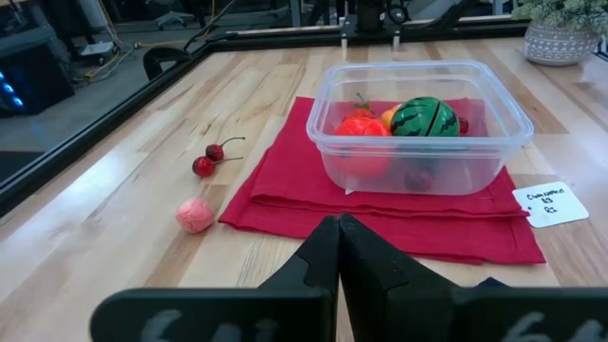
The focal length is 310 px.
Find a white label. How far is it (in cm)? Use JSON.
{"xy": [553, 203], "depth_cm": 25.1}
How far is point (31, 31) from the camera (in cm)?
263.1
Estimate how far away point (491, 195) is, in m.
0.26
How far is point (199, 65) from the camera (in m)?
0.66
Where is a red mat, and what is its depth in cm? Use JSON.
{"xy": [284, 194], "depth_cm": 28.3}
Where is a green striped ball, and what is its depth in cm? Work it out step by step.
Pixel: (425, 116)
Edge pixels: (392, 116), (457, 116)
Apparent span = 457 − 392 = 65 px
True span ≈ 5.6 cm
Distance from the camera = focal length × true span / apparent span = 310 × 5.6 / 65 = 26.7 cm
